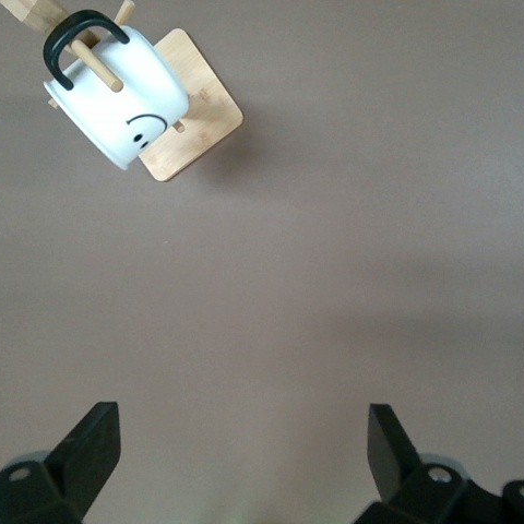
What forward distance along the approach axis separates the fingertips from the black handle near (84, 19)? 15.3cm.
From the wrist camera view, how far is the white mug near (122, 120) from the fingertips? 26.9cm.
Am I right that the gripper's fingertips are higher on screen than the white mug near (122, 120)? No.
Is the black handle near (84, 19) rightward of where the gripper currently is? No.
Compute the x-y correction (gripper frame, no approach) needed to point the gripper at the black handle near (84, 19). 12.2cm left, then 22.5cm up.
